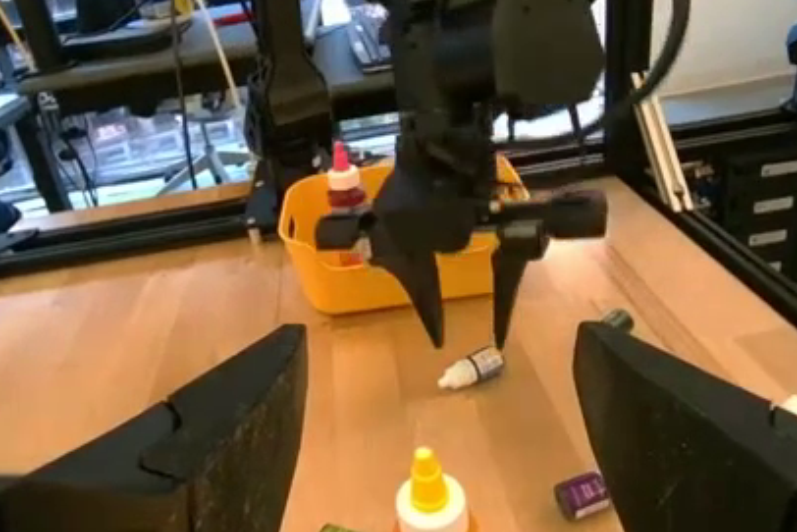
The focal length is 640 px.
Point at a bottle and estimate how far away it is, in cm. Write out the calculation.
Position in the image: (434, 529)
Opposite edges: (397, 523), (471, 517)
Size in pixels = sqrt((471 - 397)^2 + (523 - 517)^2) = 74 px
True size: about 2.8 cm
Distance from the camera = focal length * true size / size in pixels = 640 * 2.8 / 74 = 24.2 cm
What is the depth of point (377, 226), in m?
0.402
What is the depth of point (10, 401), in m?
0.494
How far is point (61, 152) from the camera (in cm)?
206.0
